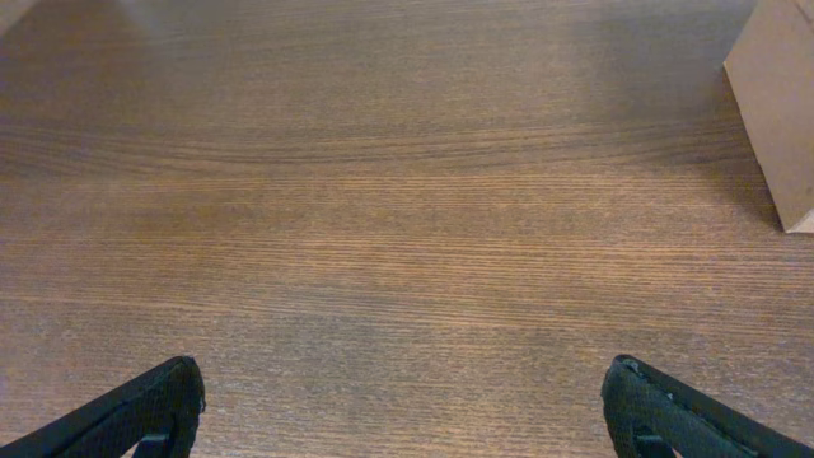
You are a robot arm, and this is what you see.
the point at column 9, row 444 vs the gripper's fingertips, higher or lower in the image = lower
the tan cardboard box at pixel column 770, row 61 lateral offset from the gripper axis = 0.194m to the right
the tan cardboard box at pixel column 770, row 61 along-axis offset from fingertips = 0.165m
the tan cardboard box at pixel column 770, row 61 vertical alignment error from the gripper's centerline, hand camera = 0.057m up
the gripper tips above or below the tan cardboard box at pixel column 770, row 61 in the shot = below
